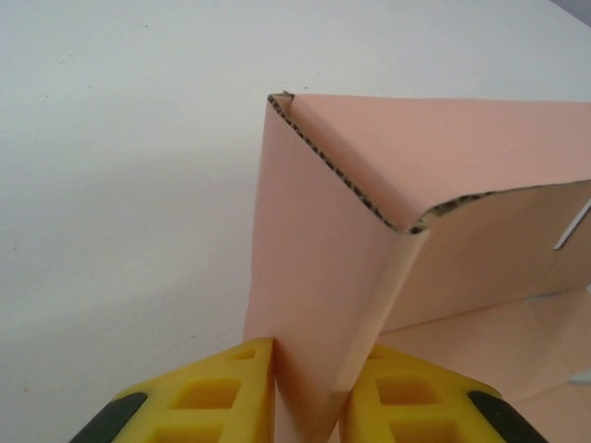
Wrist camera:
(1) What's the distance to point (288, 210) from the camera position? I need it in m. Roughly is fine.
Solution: 0.07 m
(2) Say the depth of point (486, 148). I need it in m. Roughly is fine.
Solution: 0.07 m
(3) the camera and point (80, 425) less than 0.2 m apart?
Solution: yes
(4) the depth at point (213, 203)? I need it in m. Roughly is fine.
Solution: 0.17 m
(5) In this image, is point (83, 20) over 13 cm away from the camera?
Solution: yes
